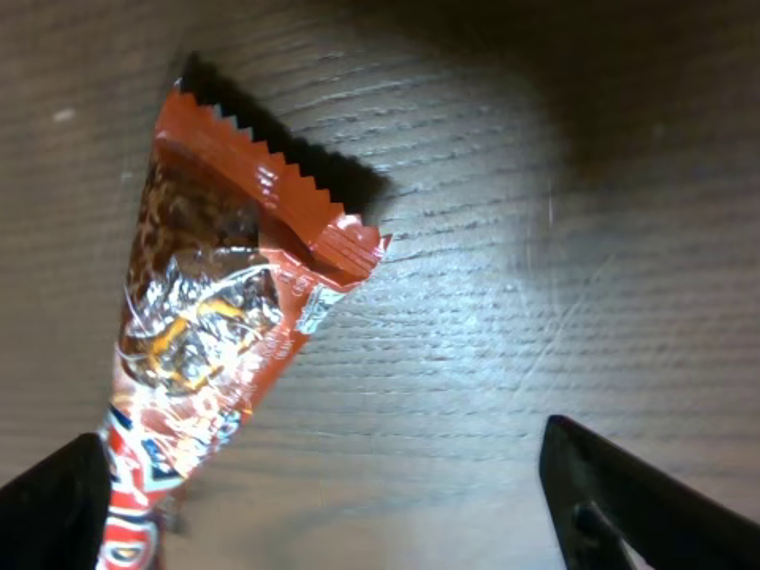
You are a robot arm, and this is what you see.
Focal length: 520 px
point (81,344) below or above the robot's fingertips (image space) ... Above
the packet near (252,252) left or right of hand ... Left
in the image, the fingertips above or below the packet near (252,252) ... Below
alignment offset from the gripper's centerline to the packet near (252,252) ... Left 12 mm; up 36 mm
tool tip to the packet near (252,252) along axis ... 20 mm
